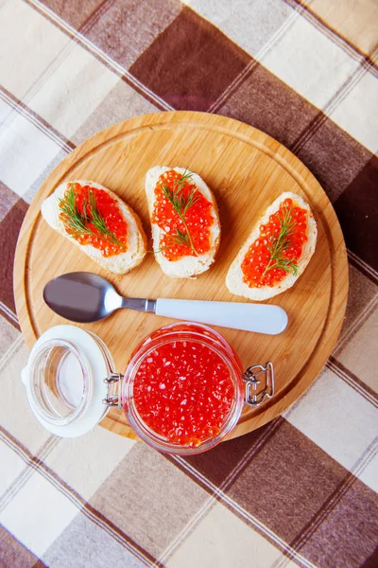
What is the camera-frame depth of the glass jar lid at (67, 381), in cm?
42.3
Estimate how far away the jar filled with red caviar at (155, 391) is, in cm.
41.1
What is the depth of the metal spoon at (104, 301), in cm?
44.8
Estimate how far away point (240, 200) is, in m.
0.454
